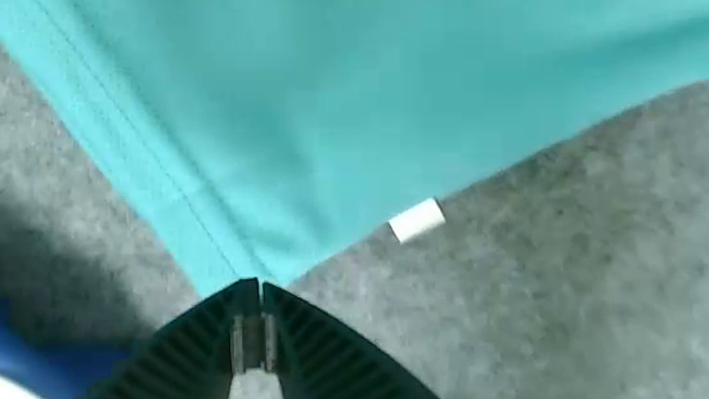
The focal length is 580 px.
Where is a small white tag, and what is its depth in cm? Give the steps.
Location: (416, 220)
Edges: (392, 233), (442, 208)
Size in pixels = √((442 − 392)² + (233 − 208)²) = 56 px
True size ≈ 1.6 cm
Distance from the camera = focal length × true size / size in pixels = 580 × 1.6 / 56 = 16.6 cm
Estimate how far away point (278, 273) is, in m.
0.17
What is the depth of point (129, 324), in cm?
17.9
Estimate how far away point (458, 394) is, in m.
0.20
